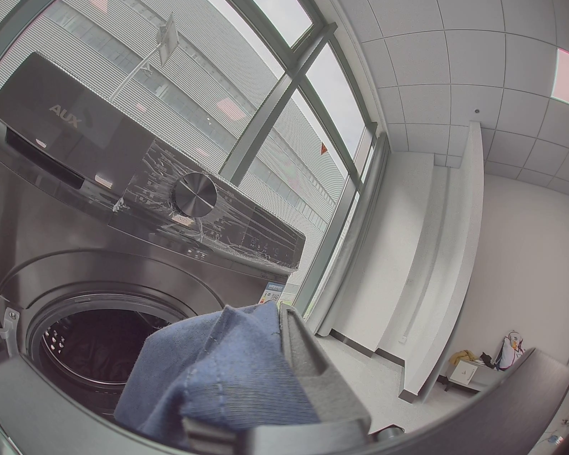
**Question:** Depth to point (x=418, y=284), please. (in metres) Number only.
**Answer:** 2.13

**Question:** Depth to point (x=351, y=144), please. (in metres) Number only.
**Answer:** 2.12

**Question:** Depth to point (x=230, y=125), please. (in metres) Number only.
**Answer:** 1.00

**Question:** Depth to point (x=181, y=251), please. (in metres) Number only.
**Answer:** 0.23

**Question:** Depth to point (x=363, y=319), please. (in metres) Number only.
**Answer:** 2.16

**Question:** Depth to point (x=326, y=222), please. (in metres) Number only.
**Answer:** 2.15

